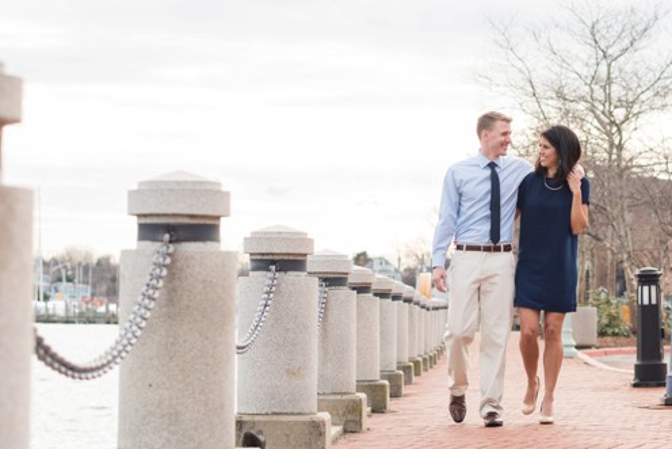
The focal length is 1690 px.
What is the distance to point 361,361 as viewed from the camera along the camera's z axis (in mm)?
14446

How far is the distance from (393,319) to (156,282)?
12.2 meters

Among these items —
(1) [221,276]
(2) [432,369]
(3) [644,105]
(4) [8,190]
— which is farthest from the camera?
(3) [644,105]

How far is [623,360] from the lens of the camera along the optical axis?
3025 centimetres

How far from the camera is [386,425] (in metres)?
12.7

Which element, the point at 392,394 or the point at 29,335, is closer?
the point at 29,335

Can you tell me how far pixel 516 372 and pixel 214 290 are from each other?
1800cm

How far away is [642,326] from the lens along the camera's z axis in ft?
60.3

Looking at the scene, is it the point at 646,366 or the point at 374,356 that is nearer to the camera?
the point at 374,356

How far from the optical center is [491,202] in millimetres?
11514

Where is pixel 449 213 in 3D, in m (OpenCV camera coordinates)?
(0.79, -0.08, 11.72)

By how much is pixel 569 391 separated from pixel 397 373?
180 centimetres

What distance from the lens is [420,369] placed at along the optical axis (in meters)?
25.4

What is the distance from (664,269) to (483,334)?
136 ft

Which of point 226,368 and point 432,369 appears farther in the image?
point 432,369

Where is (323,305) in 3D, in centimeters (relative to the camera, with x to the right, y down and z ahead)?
(-9, 56, 1176)

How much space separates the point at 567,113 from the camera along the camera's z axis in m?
46.9

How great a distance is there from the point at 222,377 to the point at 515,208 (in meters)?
5.51

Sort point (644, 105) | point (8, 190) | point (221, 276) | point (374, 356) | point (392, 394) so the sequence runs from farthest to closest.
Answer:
point (644, 105) → point (392, 394) → point (374, 356) → point (221, 276) → point (8, 190)

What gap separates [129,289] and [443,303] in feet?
150

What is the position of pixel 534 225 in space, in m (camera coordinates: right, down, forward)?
(1.36, 0.01, 11.54)

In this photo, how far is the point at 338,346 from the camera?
1188 centimetres

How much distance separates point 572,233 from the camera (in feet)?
37.8
